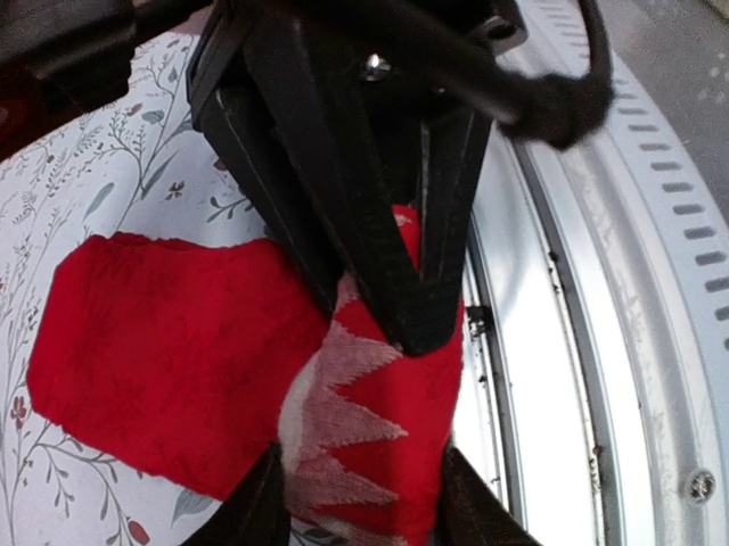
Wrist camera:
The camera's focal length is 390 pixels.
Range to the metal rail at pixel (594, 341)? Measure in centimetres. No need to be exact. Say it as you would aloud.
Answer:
Ten centimetres
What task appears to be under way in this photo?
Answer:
The gripper seems to be picking up or moving a red fabric item.
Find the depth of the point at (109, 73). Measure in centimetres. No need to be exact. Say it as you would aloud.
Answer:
Six centimetres
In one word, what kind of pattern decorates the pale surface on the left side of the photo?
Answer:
Floral
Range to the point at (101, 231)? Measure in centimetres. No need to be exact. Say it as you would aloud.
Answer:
Sixteen centimetres
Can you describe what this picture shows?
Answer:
A black gripper is pinching a red fabric item with a whitish zigzag pattern, which lies partly on a white floral surface beside shiny metal tracks.
